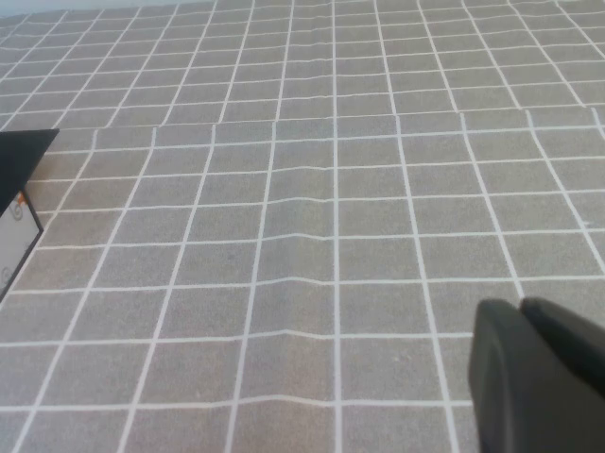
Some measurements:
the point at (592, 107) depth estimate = 45.4 centimeters
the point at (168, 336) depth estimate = 30.1 centimeters
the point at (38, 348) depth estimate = 30.1 centimeters
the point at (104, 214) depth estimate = 38.9 centimeters
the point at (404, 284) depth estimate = 31.8 centimeters
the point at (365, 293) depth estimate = 31.5 centimeters
